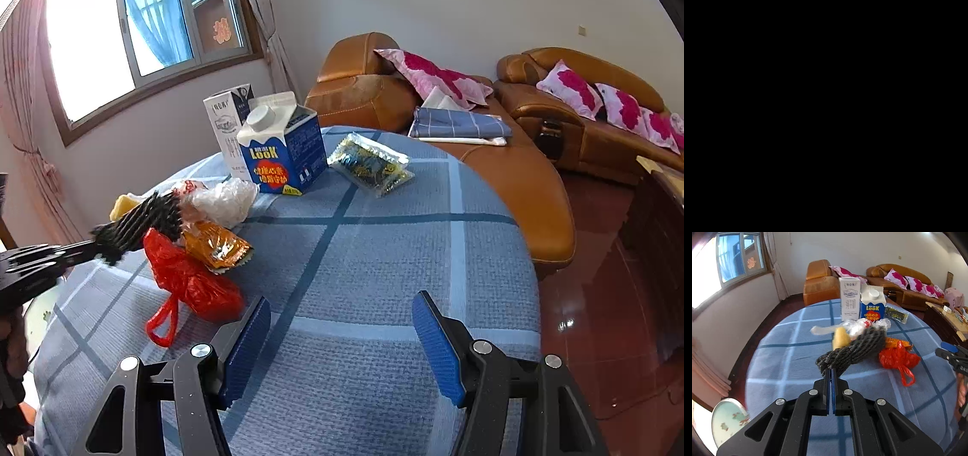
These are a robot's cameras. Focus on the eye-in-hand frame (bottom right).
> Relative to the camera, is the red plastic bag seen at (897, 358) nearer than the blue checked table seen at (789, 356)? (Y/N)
Y
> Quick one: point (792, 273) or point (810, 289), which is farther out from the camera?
point (792, 273)
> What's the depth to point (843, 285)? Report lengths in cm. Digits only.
24.5
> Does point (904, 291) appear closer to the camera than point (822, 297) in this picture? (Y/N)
N
